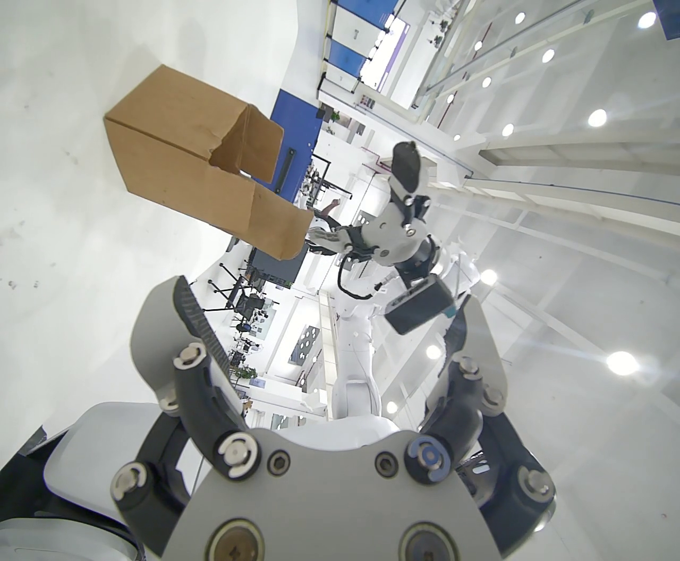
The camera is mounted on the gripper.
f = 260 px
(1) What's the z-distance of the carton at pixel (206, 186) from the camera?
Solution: About 8.2 in from the camera.
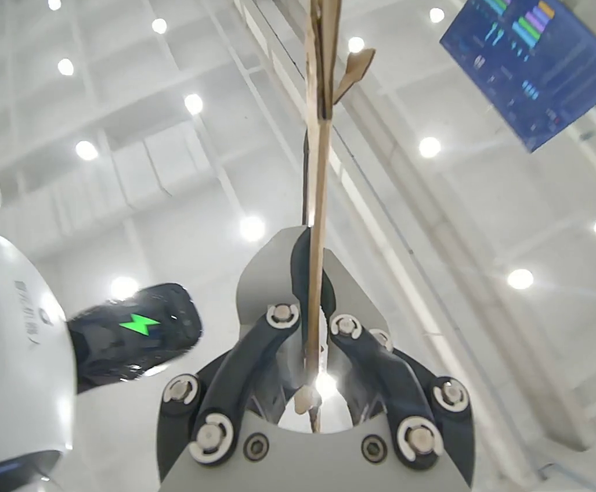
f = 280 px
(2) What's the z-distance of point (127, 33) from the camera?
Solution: About 219.9 in from the camera.
